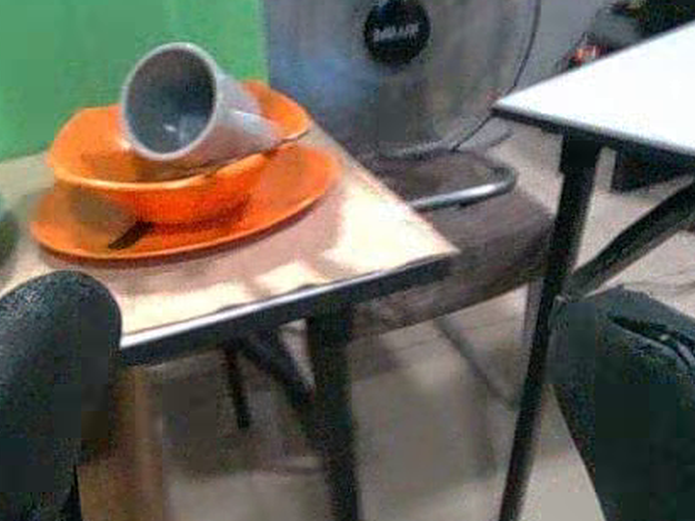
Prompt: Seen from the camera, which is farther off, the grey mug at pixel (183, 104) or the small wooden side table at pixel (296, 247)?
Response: The grey mug.

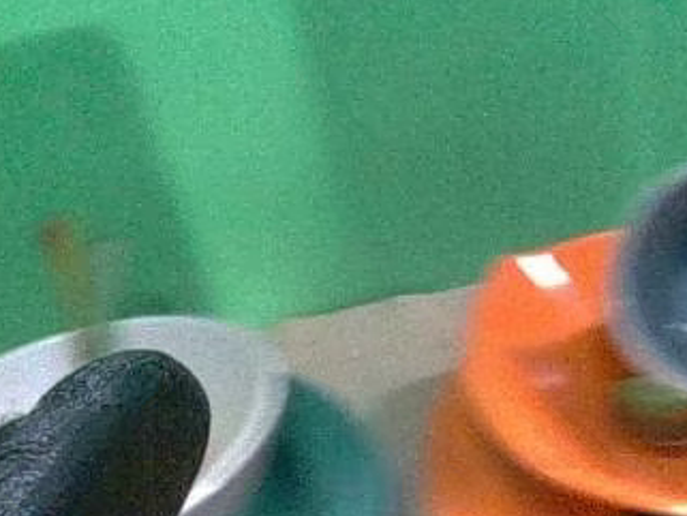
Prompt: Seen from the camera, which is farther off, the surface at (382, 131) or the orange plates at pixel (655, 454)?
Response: The surface at (382, 131).

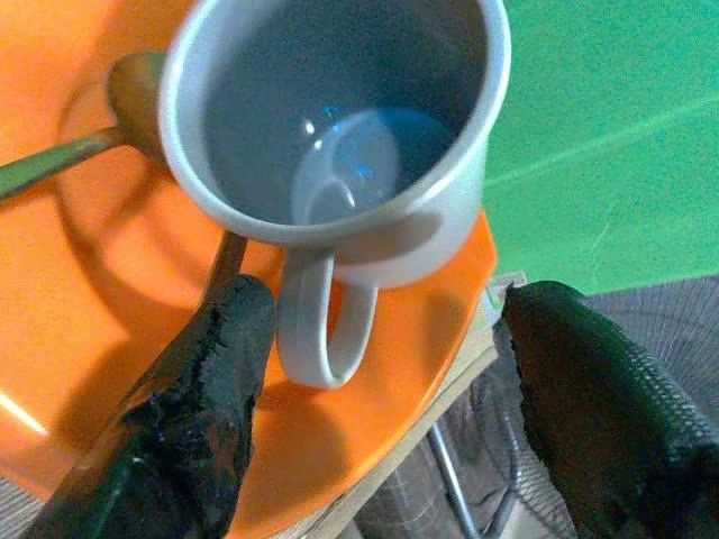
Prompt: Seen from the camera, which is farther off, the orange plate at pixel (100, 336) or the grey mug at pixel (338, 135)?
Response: The grey mug.

